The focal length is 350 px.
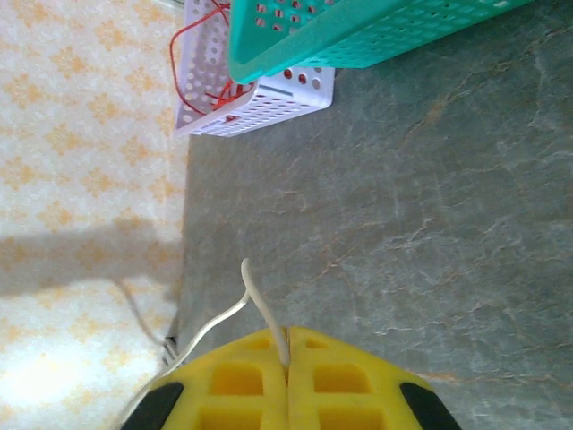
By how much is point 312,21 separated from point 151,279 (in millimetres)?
687

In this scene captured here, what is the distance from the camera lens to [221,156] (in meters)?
0.546

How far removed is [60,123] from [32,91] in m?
0.064

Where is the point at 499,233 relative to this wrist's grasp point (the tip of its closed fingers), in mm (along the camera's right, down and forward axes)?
(114, -23, 98)

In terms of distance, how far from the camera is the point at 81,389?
680 mm

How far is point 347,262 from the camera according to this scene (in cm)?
29.0

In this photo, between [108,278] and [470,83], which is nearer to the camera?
[470,83]

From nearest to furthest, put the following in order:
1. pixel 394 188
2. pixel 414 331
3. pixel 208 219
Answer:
pixel 414 331, pixel 394 188, pixel 208 219

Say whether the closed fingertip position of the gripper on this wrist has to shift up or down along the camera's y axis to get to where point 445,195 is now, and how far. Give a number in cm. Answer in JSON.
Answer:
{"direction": "up", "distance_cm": 4.5}

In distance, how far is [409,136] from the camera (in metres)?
0.246

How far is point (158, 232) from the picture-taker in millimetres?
741

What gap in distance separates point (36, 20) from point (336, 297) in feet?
2.314

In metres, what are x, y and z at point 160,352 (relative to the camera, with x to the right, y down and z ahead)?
(-0.282, 0.306, 0.759)

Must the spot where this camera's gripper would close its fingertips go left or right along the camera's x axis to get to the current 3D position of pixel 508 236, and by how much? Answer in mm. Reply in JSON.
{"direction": "right", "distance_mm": 117}

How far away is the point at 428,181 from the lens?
231mm

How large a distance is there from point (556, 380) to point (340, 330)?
154 mm

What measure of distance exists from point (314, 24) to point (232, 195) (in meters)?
0.353

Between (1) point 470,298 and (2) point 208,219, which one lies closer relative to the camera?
(1) point 470,298

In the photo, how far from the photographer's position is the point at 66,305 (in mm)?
659

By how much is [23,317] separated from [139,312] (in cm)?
19.6

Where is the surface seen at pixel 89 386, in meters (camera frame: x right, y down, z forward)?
(-0.398, 0.346, 0.688)

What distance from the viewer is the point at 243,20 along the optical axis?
0.255 meters

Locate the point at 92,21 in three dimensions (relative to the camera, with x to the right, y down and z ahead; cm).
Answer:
(-37.2, -35.8, 65.3)

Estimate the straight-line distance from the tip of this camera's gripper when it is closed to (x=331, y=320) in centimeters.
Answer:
22.1

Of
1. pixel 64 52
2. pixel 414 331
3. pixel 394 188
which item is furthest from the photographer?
pixel 64 52

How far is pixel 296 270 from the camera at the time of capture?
1.156 ft

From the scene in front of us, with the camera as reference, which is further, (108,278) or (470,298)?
(108,278)
